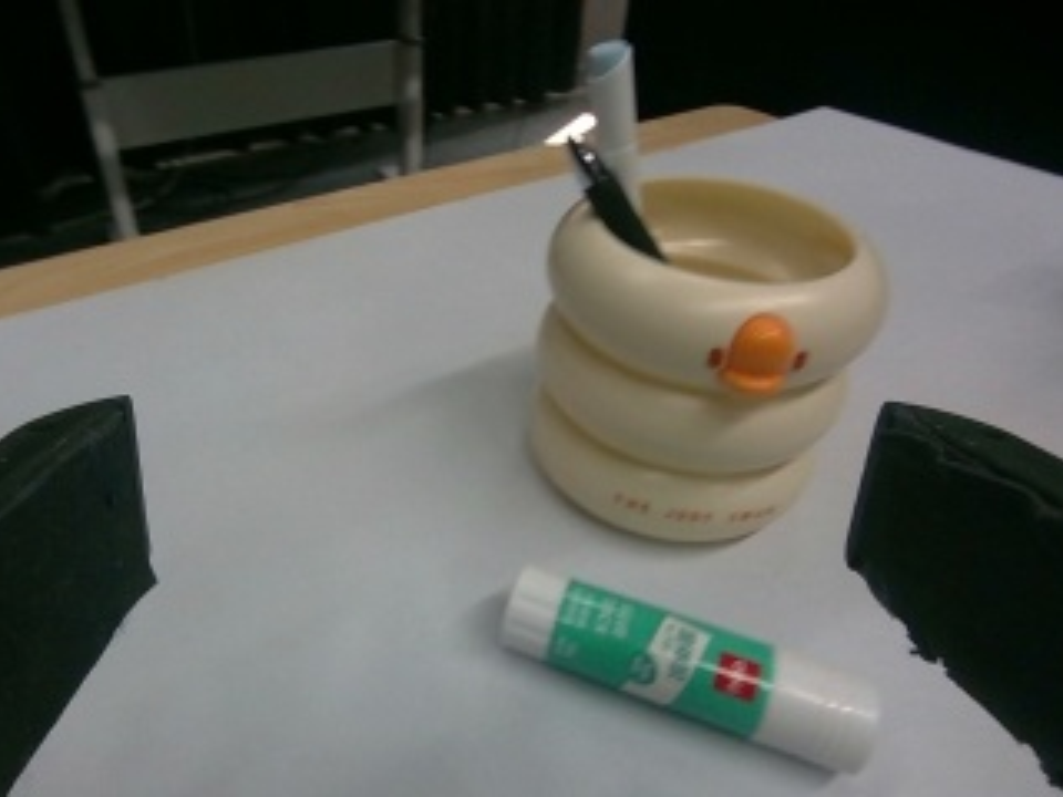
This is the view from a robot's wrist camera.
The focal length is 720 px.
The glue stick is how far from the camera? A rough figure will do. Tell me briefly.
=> Maybe 19 centimeters.
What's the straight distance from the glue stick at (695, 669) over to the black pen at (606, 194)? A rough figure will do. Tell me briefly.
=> About 14 centimeters apart.
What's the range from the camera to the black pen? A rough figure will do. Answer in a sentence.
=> That's 22 centimeters.
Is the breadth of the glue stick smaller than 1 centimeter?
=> No.
